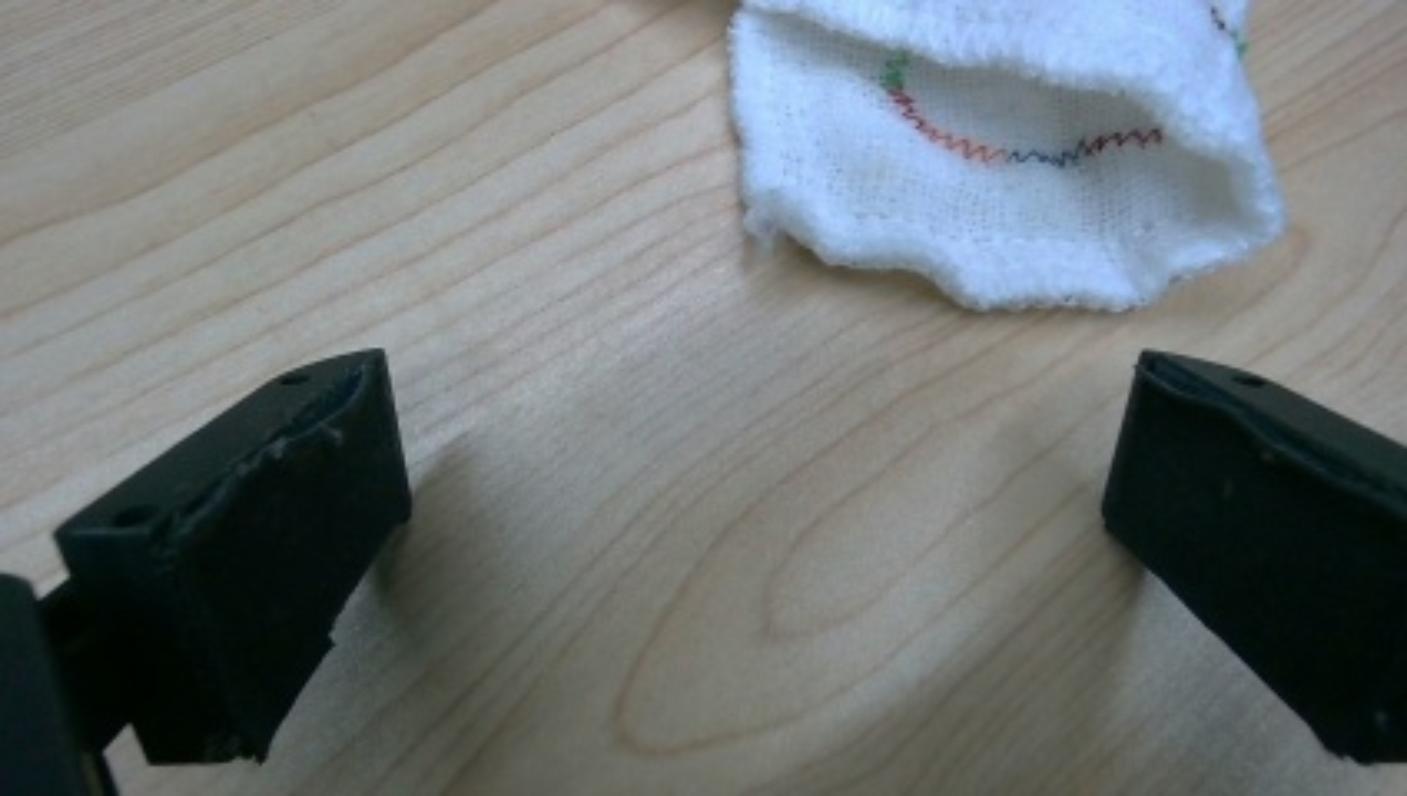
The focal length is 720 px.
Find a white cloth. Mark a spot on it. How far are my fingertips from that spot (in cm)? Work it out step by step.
Where the fingertips would meet: pixel (769, 439), depth ~ 11.2 cm
White cloth: pixel (1003, 144), depth ~ 11.2 cm
Ahead = object depth - fingertip depth = 11.2 - 11.2 = 0.0 cm
Right of the fingertips ~ 3.7 cm
Down from the fingertips ~ -4.6 cm
Total distance = sqrt(ahead**2 + right**2 + down**2) = sqrt(0.0**2 + 3.7**2 + (-4.6)**2) = 5.9 cm
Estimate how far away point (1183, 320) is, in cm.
10.5
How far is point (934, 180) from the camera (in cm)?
11.0
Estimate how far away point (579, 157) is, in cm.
11.6
